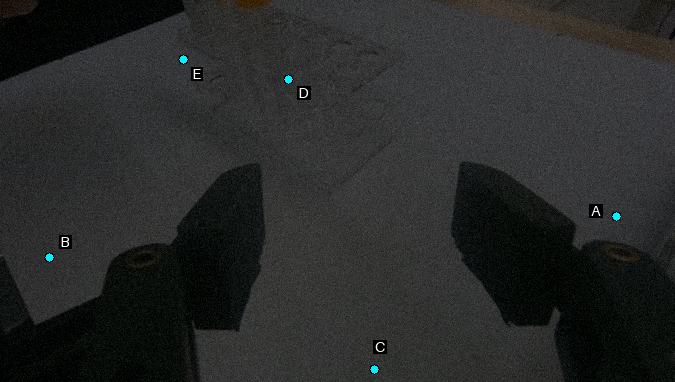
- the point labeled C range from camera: 6.9 in
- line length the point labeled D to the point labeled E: 8.9 in
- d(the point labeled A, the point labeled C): 7.1 in
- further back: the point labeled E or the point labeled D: the point labeled E
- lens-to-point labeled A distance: 8.8 in
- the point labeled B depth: 9.0 in
